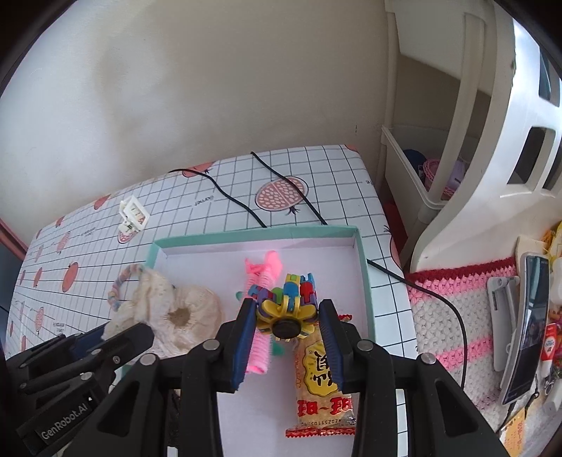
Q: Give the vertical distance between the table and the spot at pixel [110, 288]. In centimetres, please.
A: 0.0 centimetres
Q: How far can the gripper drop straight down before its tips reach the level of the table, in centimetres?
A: 6.8 centimetres
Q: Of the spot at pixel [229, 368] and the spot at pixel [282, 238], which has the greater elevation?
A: The spot at pixel [229, 368]
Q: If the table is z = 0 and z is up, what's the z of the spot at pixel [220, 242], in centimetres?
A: 2.0 centimetres
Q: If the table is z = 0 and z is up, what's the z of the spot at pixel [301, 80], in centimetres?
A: 10.0 centimetres
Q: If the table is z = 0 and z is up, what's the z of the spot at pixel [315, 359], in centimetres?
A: 3.2 centimetres
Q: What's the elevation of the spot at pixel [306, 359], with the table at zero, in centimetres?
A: 3.2 centimetres
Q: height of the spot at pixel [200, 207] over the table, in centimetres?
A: 0.0 centimetres
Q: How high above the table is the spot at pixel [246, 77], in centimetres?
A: 12.0 centimetres
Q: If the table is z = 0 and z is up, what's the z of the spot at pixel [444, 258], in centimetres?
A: 2.1 centimetres
